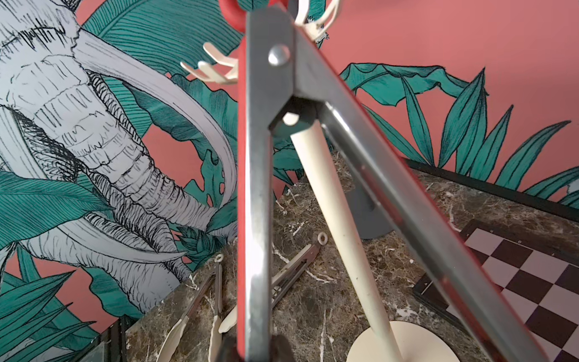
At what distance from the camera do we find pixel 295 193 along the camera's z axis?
0.73 meters

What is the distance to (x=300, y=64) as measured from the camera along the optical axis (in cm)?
8.4

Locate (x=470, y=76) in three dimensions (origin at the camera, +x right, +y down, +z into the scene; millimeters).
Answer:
(268, -147, 476)

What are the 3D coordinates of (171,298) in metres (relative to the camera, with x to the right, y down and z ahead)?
(-0.285, 0.263, 0.639)

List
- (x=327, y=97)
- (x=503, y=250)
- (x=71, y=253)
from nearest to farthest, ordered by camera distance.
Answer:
(x=327, y=97) < (x=503, y=250) < (x=71, y=253)

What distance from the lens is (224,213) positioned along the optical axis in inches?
28.62

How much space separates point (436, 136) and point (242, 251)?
0.60 m

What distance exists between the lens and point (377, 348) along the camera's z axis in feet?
1.33

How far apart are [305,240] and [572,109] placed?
423 millimetres

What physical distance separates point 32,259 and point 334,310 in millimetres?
608

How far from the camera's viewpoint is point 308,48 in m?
0.08

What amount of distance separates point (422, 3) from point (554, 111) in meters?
0.22

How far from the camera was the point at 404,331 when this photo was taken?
40.9cm

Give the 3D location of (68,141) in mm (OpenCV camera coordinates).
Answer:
(-428, -71, 493)

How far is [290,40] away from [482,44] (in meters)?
0.46

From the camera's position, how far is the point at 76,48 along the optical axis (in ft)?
1.51

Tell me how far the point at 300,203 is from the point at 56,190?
524 millimetres

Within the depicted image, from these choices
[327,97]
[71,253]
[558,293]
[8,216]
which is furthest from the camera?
[71,253]

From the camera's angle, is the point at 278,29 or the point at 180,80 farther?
the point at 180,80

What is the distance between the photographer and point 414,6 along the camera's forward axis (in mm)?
474

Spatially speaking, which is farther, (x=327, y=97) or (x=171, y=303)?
(x=171, y=303)

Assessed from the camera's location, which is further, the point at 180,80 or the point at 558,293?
the point at 180,80

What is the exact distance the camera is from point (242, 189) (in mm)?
81
